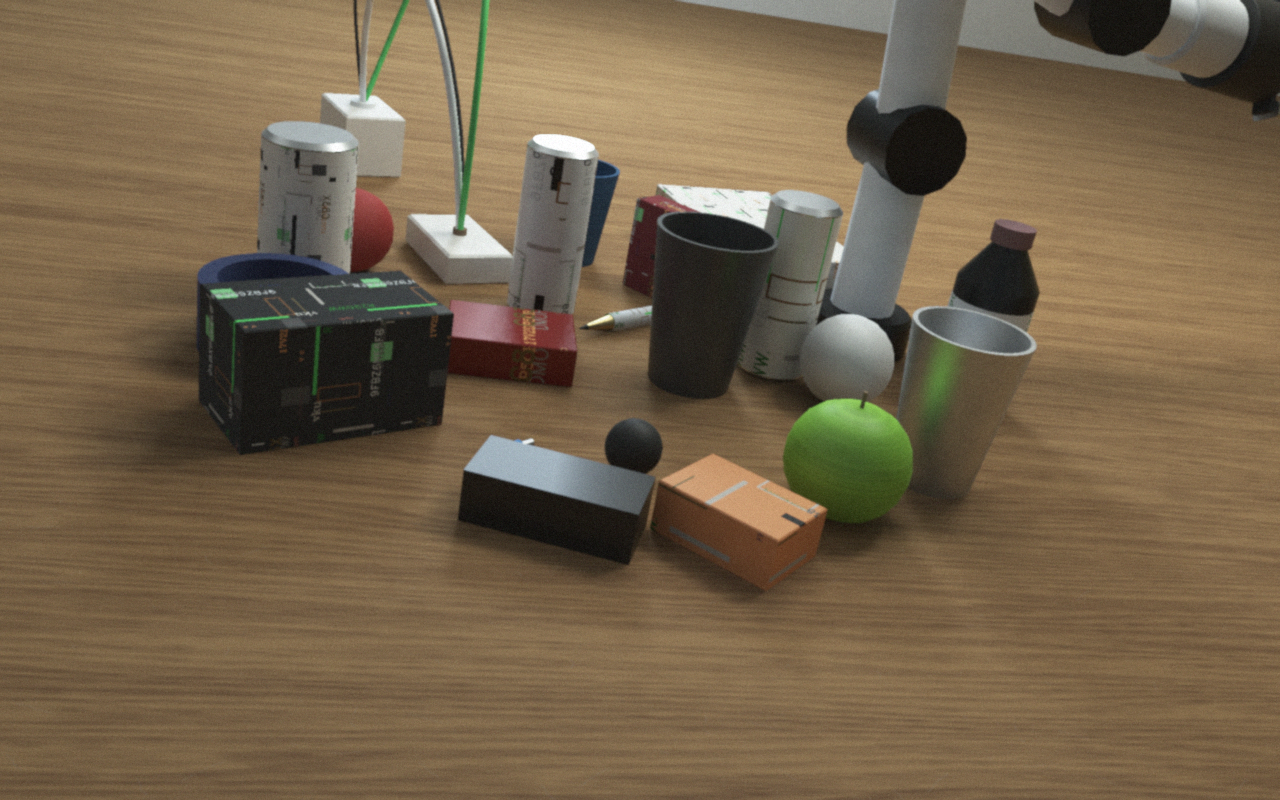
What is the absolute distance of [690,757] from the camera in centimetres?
50.8

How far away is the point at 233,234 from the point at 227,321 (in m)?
0.36

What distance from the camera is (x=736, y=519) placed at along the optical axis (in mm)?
634

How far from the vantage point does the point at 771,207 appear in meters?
0.85

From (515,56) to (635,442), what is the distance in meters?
1.38

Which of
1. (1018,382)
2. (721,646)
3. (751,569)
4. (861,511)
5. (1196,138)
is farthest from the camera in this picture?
(1196,138)

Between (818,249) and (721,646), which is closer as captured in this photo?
(721,646)

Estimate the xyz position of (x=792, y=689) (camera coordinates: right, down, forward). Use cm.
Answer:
(7.1, 13.5, 56.2)

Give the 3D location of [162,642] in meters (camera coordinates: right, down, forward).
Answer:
(-0.205, 0.104, 0.518)

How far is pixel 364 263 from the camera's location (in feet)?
3.06

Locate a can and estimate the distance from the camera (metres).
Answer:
(307, 191), 0.828 metres

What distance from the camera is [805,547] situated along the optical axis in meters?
0.66

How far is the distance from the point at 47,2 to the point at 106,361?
121.4 cm

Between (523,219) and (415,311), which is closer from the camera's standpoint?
(415,311)

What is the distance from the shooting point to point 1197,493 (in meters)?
0.84

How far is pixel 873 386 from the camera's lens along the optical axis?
0.84 metres

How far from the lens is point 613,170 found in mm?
1052

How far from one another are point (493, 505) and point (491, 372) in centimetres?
19.2
